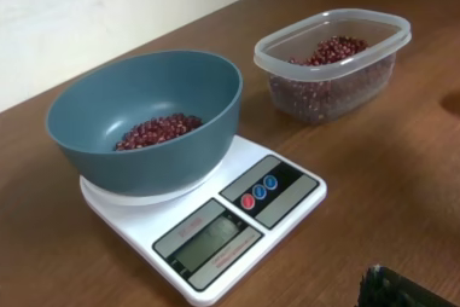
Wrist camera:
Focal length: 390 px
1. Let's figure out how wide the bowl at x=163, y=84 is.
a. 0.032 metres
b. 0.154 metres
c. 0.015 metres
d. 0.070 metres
b.
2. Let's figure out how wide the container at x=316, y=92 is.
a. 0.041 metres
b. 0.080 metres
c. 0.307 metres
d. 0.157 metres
d.
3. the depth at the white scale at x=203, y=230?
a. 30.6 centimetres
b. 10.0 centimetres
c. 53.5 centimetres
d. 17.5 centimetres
a.
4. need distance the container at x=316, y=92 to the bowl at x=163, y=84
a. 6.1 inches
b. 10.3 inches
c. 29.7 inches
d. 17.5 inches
a.
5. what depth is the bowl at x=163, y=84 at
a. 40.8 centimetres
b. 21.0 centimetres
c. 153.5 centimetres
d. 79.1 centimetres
a.
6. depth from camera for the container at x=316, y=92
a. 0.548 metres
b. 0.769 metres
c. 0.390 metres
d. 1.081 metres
c.
